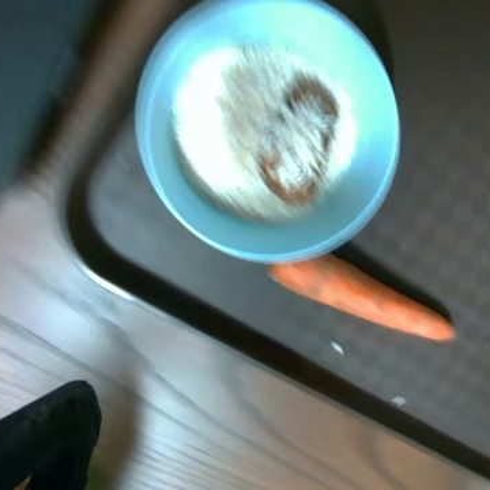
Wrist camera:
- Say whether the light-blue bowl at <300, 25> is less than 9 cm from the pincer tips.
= No
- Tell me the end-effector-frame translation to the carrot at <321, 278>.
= Right by 0.7 cm, then down by 5.2 cm, then forward by 14.3 cm
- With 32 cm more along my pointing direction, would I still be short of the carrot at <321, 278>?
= No
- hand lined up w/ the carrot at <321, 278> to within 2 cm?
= No
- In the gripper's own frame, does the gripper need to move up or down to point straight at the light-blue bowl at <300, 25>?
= Up
